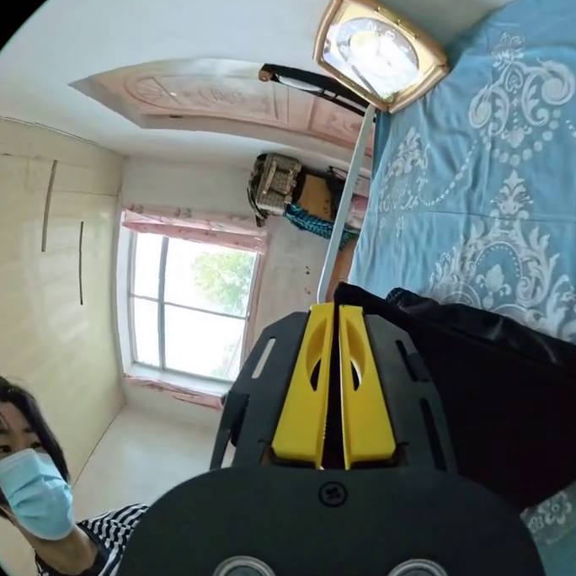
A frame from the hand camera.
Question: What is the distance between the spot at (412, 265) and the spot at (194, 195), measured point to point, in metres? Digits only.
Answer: 3.3

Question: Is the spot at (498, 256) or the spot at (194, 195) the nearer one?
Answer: spot at (498, 256)

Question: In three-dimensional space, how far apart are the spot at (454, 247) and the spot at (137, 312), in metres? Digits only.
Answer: 4.6

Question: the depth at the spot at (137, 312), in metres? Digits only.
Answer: 3.8

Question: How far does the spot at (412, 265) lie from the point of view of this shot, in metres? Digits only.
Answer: 0.5

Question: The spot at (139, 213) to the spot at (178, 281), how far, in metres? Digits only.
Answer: 1.2

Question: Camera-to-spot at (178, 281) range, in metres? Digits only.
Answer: 3.6

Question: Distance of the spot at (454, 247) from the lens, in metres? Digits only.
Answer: 0.4

